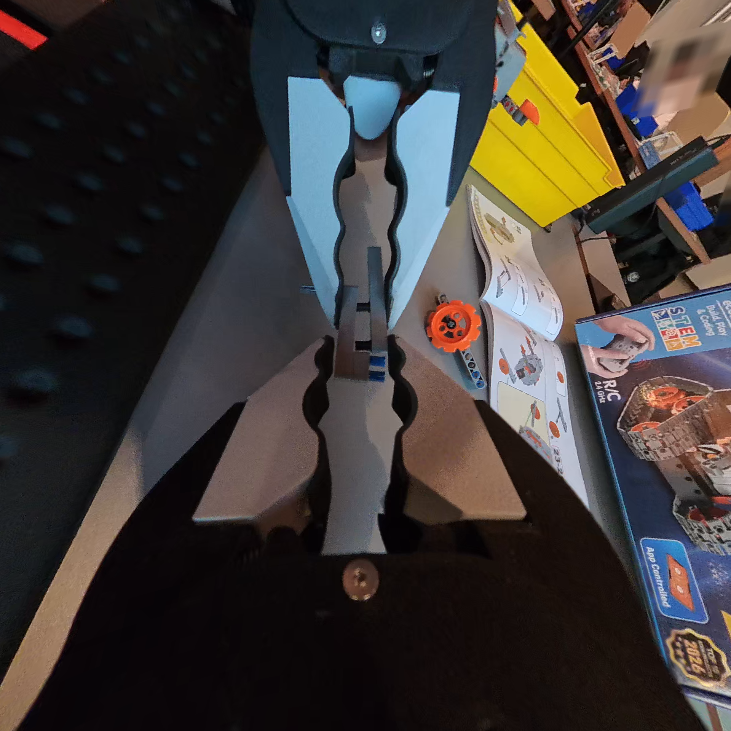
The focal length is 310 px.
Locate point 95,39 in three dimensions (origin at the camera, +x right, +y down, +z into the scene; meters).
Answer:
(-0.137, -0.166, 0.156)

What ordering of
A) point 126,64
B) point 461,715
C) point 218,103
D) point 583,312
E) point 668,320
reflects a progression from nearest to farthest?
point 461,715, point 126,64, point 218,103, point 668,320, point 583,312

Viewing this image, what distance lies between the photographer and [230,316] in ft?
0.541

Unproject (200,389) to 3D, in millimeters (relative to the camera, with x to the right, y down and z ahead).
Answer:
(-78, 11, 145)

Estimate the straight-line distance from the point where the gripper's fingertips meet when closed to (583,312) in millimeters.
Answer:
442

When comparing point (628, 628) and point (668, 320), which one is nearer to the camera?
point (628, 628)

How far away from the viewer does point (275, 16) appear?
0.365 feet

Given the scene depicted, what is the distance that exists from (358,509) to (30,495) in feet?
0.420

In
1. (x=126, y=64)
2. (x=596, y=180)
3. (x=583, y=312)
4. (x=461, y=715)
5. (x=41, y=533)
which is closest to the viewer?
(x=461, y=715)

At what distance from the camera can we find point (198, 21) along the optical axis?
0.199m

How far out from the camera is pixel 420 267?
15.0 centimetres

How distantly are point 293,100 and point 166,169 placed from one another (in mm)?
77

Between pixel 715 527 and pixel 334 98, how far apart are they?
0.385 metres

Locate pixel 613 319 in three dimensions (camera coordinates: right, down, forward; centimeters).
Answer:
(27.3, -5.1, 33.7)

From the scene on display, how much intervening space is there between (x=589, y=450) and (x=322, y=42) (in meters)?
0.386

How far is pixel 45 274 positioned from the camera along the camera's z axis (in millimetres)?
111

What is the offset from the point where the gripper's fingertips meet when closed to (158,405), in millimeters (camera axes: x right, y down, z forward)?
(-89, 31, -19)

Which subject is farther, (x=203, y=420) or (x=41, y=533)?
(x=203, y=420)

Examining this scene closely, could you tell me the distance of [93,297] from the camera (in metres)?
0.117

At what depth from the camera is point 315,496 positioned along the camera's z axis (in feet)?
0.236

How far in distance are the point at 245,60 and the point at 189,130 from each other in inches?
3.70

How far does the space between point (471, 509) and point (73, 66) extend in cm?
24.7

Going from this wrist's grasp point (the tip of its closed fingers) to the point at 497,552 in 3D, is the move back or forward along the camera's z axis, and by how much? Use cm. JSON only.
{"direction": "back", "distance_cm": 9.6}

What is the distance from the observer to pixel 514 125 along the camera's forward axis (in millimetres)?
357

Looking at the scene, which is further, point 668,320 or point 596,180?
point 596,180

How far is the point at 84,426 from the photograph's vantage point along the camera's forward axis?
0.344 feet

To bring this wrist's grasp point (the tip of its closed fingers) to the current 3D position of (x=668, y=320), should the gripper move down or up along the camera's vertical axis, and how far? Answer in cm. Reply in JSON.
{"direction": "up", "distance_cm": 3.3}
